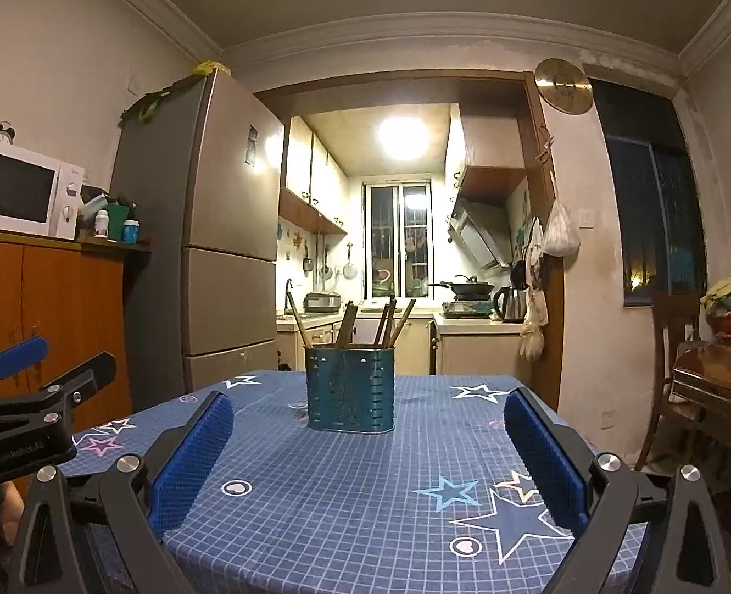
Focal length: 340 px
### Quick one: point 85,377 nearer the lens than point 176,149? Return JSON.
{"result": true}

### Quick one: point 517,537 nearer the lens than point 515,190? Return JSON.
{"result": true}

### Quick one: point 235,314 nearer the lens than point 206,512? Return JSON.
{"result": false}

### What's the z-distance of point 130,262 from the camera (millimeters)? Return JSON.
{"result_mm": 1045}

